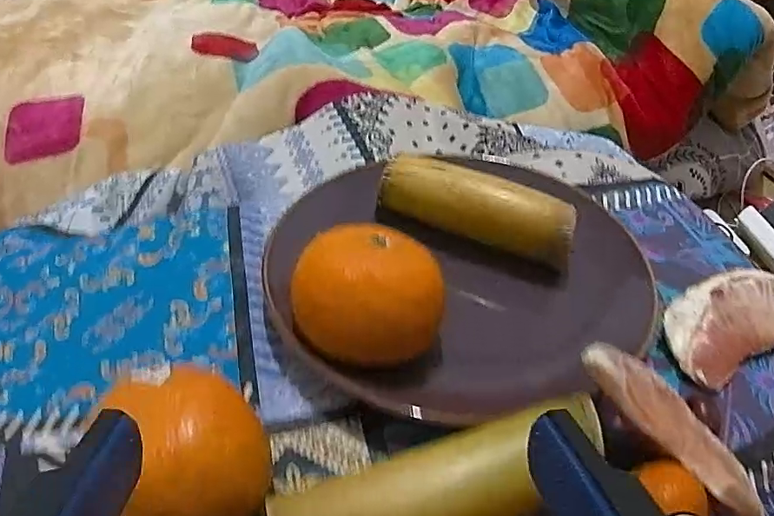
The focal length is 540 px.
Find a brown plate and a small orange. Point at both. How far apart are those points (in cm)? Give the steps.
Brown plate: at (519, 324), depth ~ 24.0 cm
Small orange: at (366, 288), depth ~ 19.6 cm
Difference in the image plane ~ 7.7 cm
Depth difference = 24.0 - 19.6 = 4.4 cm
Straight-line distance = sqrt(difference in the image plane**2 + depth difference**2) = sqrt(7.7**2 + 4.4**2) = 8.9 cm
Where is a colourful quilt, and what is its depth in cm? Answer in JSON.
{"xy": [71, 85], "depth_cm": 51.2}
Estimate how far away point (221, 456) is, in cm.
15.1
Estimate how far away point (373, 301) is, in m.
0.20
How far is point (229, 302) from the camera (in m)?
0.26
